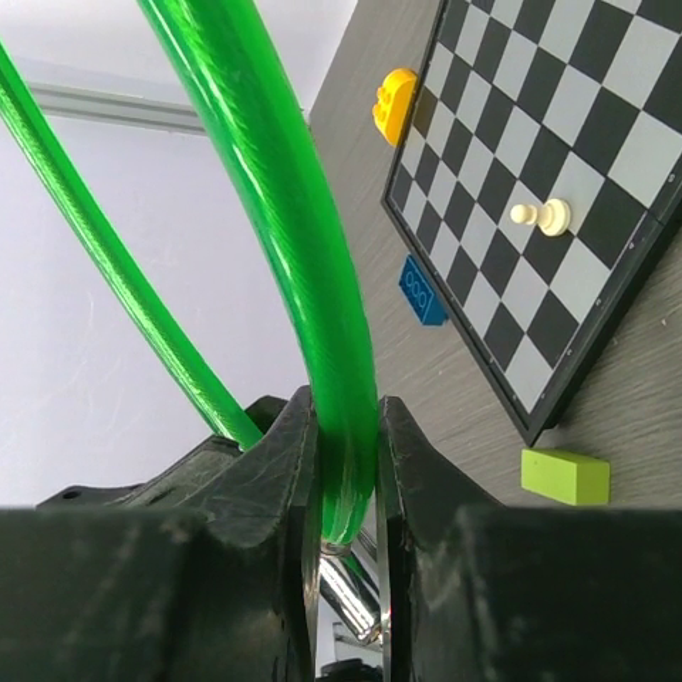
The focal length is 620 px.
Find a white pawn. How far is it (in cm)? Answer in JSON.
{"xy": [550, 216], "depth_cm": 34.9}
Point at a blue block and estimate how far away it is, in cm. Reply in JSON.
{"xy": [412, 283], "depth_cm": 53.3}
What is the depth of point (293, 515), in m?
0.080
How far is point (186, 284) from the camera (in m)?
0.845
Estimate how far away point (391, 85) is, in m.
0.547
